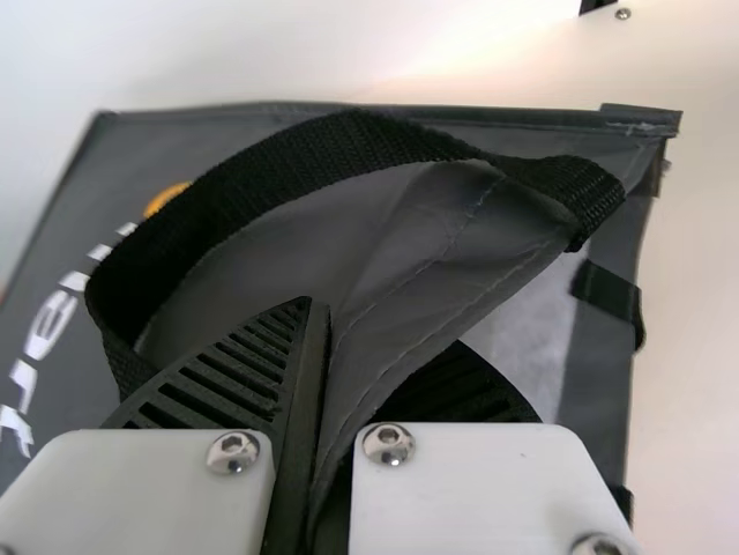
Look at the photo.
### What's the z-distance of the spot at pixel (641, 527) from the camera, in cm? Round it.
Roughly 29 cm.

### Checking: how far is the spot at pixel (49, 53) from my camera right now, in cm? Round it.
Roughly 37 cm.

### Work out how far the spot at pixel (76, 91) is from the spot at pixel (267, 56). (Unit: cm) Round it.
Roughly 17 cm.

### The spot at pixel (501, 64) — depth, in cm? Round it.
Roughly 46 cm.

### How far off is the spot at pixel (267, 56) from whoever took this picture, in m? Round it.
Roughly 0.42 m.

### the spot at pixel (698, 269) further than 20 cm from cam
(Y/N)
Y.

